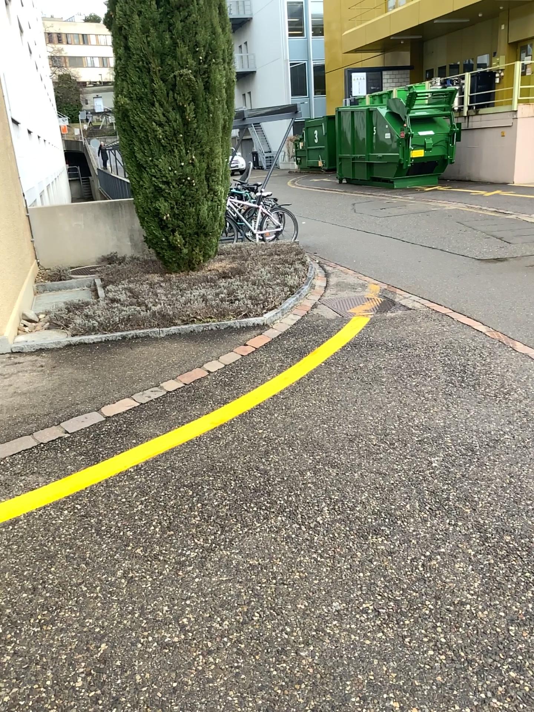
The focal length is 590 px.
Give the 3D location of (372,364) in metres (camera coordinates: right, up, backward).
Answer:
(0.76, -0.12, -4.22)

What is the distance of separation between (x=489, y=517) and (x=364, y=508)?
20.3 inches

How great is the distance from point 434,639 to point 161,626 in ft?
2.93

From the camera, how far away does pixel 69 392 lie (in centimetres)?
385

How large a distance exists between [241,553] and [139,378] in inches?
78.5

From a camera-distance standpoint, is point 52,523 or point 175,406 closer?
point 52,523

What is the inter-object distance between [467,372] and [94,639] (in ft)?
9.76

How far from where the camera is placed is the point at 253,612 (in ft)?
6.64

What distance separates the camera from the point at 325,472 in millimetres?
2875

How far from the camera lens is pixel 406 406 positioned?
11.7 feet

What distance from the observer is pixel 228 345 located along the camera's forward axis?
4621mm

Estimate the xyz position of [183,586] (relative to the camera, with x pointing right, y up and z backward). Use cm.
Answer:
(-30, -87, -215)

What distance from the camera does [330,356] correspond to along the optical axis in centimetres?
436

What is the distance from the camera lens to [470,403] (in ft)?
11.7

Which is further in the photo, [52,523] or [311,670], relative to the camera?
[52,523]

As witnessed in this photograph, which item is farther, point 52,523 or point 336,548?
point 52,523

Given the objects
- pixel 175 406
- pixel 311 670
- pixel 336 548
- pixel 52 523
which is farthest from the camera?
pixel 175 406

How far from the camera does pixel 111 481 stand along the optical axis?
2.85 meters

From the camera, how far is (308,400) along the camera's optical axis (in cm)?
369

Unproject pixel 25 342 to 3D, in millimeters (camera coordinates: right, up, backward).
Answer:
(-1926, 49, -4730)

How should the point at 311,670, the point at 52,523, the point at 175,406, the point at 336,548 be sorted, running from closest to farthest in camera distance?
1. the point at 311,670
2. the point at 336,548
3. the point at 52,523
4. the point at 175,406

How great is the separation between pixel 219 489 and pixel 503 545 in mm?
1239

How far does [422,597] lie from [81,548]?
1.33 meters
